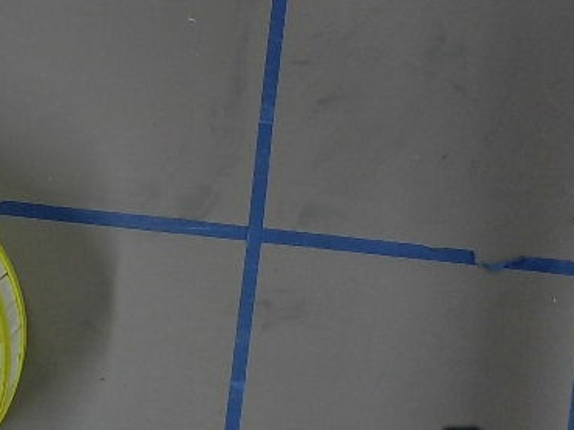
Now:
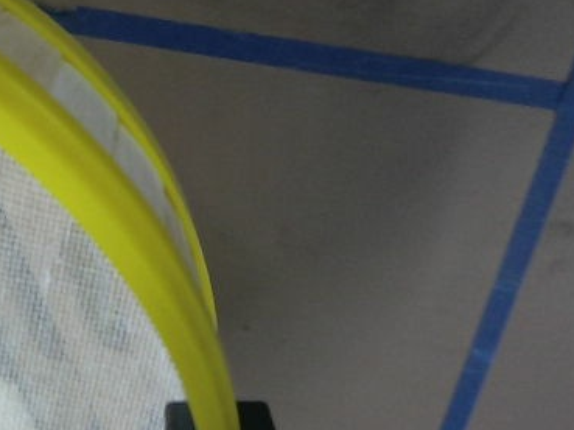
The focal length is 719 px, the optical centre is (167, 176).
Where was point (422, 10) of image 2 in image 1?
[172, 194]
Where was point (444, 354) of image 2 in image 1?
[215, 386]
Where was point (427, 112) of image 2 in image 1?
[183, 245]
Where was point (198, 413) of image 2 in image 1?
moved
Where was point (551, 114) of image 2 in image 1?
[244, 242]
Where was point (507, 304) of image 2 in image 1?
[244, 351]
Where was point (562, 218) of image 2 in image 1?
[261, 298]
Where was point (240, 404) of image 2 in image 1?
on the gripper
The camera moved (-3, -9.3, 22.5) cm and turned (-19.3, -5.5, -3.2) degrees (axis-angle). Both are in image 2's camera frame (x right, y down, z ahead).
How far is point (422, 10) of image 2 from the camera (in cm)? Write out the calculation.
Same point in image 1: (172, 194)
Lens distortion: small
With the camera's turn undone = (172, 194) rotated by (19.3, 5.5, 3.2) degrees = (250, -54)
Parallax in x = 250 - 422 = -172 px
Pixels from centre = 250 - 167 = 83 px
Depth = (focal length * move right - pixels from centre * move ahead) / parallax = (719 * (-3) - 83 * 22.5) / (-172) = (-2157 - 1867.5) / (-172) = -4024.5 / (-172) = 23.4 cm
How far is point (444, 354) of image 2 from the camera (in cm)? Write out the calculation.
Same point in image 1: (215, 386)
Lens distortion: small
With the camera's turn undone = (215, 386) rotated by (19.3, 5.5, 3.2) degrees = (277, 143)
Parallax in y = 143 - 354 = -211 px
Pixels from centre = 143 - 176 = -33 px
Depth = (focal length * move down - pixels from centre * move ahead) / parallax = (719 * (-9.3) - (-33) * 22.5) / (-211) = (-6686.7 - (-742.5)) / (-211) = -5944.2 / (-211) = 28.2 cm
